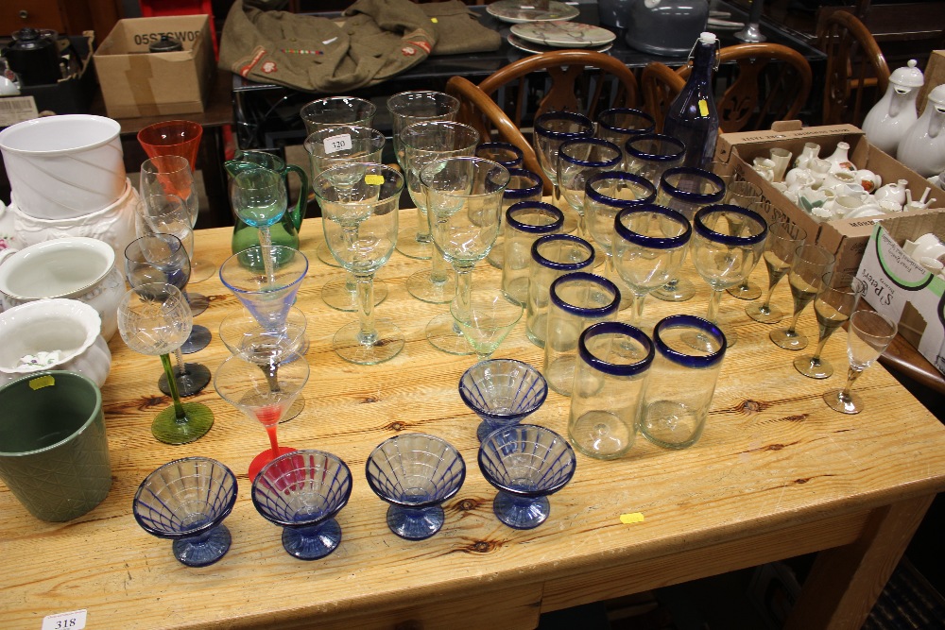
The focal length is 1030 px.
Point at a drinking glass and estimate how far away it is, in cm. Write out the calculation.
Pixel: (363, 249)
Edge pixels: (355, 162), (369, 365)
Span in the image = √((369 - 355)² + (365 - 162)²) = 203 px
Physical span ≈ 22.1 cm
Distance = focal length · physical span / span in the image = 1030 · 22.1 / 203 = 112.1 cm
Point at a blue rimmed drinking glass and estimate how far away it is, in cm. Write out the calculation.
Pixel: (609, 388)
Edge pixels: (596, 458), (620, 322)
Span in the image = √((620 - 596)² + (458 - 322)²) = 138 px
Physical span ≈ 13.5 cm
Distance = focal length · physical span / span in the image = 1030 · 13.5 / 138 = 100.8 cm
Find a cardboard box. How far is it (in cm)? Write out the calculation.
Pixel: (156, 70)
Edge pixels: (99, 84), (213, 50)
Span in the image = √((213 - 99)² + (84 - 50)²) = 119 px
Physical span ≈ 23.6 cm
Distance = focal length · physical span / span in the image = 1030 · 23.6 / 119 = 204.3 cm
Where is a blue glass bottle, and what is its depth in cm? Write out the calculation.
Pixel: (696, 107)
Edge pixels: (691, 165), (704, 33)
Span in the image = √((704 - 691)² + (165 - 33)²) = 133 px
Physical span ≈ 17.4 cm
Distance = focal length · physical span / span in the image = 1030 · 17.4 / 133 = 134.8 cm
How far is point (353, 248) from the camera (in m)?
1.09
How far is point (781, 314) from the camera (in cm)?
122.2
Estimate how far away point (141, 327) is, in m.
1.02
